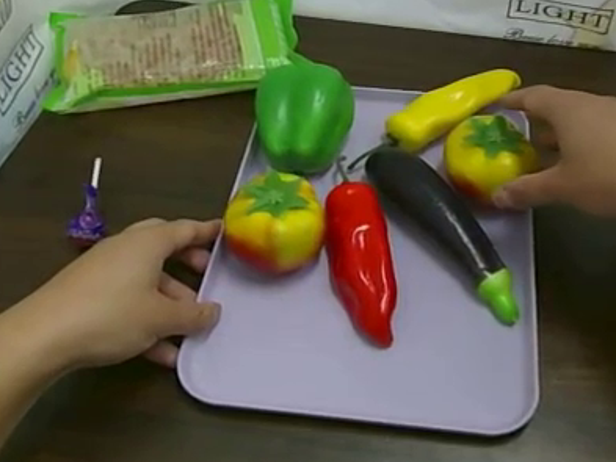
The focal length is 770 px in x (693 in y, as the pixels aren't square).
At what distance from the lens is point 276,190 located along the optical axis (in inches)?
20.11

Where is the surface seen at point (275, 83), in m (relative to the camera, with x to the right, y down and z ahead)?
(-0.024, -0.121, 0.562)

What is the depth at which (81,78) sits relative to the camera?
65.0 centimetres

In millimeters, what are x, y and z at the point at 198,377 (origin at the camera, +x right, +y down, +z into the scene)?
(-65, 96, 493)

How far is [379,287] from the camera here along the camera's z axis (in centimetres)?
49.6

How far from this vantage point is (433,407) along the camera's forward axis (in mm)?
467

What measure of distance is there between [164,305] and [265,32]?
31.3 centimetres

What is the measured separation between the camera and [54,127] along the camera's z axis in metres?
0.67

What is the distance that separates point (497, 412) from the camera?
0.46 metres

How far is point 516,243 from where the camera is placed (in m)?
0.52

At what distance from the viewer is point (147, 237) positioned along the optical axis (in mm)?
484

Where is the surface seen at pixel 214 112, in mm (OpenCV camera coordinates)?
(-81, -114, 670)

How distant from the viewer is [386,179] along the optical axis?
55.9cm
